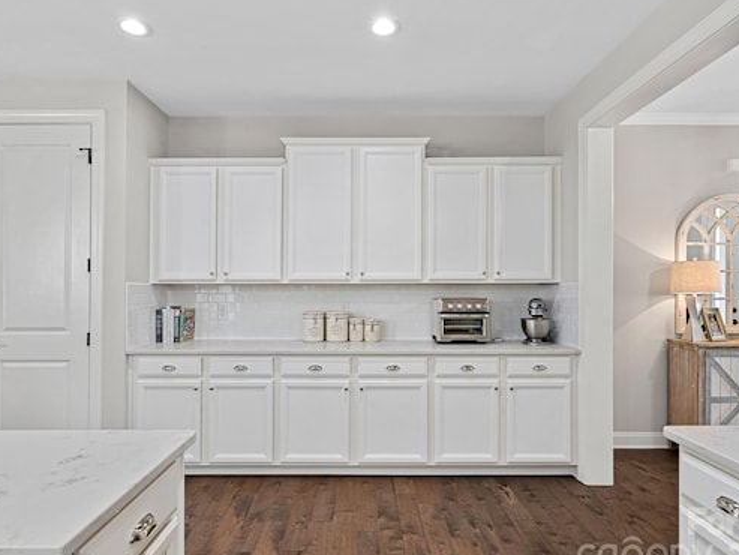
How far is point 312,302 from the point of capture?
483 cm

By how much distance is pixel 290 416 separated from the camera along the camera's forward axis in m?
4.17

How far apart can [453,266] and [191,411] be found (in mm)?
2128

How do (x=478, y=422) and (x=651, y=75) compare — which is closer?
(x=651, y=75)

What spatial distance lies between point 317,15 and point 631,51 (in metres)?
1.70

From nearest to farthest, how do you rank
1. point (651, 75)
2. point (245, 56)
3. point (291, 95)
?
point (651, 75)
point (245, 56)
point (291, 95)

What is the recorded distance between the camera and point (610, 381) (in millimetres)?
4033

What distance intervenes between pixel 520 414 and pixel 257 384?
182 cm

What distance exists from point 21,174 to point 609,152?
3.85m

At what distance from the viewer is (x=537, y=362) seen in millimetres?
4187

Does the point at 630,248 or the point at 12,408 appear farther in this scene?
the point at 630,248

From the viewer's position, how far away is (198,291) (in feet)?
15.8

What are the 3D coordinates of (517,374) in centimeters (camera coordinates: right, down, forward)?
(102, 66, 418)

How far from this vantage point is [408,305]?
485 cm

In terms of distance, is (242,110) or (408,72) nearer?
(408,72)

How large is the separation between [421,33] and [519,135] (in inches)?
72.5

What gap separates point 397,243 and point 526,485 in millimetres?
1885

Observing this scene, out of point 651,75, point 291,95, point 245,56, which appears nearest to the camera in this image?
point 651,75

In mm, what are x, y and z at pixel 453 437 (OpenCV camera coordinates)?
(576, 1097, 4171)

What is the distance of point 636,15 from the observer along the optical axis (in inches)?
120

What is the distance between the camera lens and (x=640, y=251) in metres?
5.02

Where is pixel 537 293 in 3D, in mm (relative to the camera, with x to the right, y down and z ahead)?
(1333, 125, 4824)

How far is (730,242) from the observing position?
197 inches
